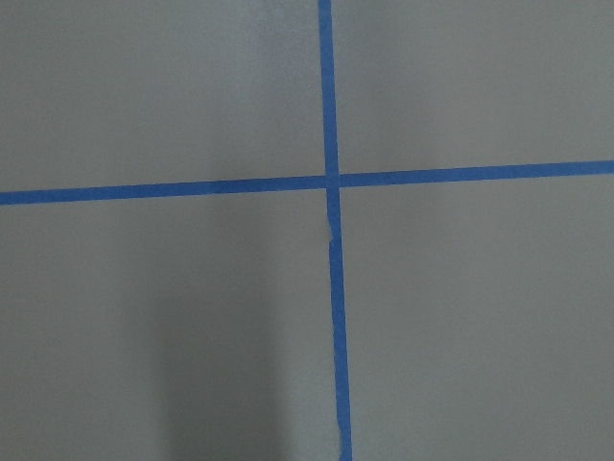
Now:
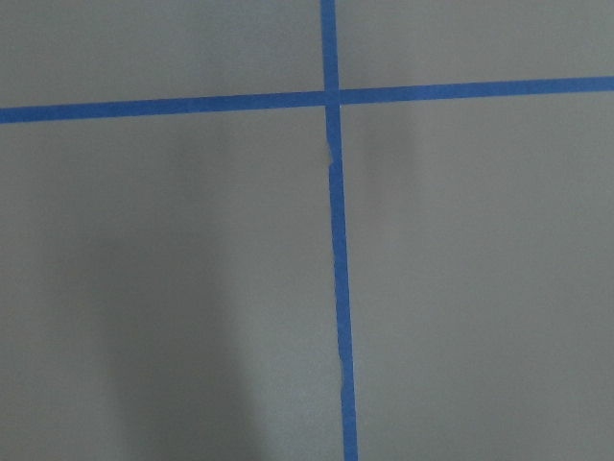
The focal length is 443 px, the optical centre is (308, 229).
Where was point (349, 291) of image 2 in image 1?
[348, 360]
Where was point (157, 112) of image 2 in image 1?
[178, 194]
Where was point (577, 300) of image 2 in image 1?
[573, 375]
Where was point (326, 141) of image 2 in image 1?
[327, 220]
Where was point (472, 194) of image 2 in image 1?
[464, 270]
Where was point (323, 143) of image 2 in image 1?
[324, 222]
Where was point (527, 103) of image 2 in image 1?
[514, 186]
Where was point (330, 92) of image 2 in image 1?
[331, 177]
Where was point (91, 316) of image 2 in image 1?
[109, 377]
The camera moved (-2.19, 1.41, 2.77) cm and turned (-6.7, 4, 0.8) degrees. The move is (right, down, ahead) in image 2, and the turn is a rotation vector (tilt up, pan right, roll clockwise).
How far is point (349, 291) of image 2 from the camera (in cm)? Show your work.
Same point in image 1: (348, 360)
Lens distortion: small
Corrected for the turn = (348, 360) rotated by (6.7, -4, -0.8) degrees = (318, 305)
Parallax in x = 318 - 349 = -31 px
Pixels from centre = 318 - 308 = 10 px
Depth = (focal length * move right - pixels from centre * move ahead) / parallax = (443 * (-2.19) - 10 * 2.77) / (-31) = (-970.17 - 27.7) / (-31) = -997.87 / (-31) = 32.2 cm
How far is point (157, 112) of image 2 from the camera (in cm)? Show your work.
Same point in image 1: (178, 194)
Lens distortion: small
Corrected for the turn = (178, 194) rotated by (6.7, -4, -0.8) degrees = (140, 142)
Parallax in y = 142 - 112 = 30 px
Pixels from centre = 142 - 229 = -87 px
Depth = (focal length * move down - pixels from centre * move ahead) / parallax = (443 * 1.41 - (-87) * 2.77) / 30 = (624.63 - (-240.99)) / 30 = 865.62 / 30 = 28.9 cm
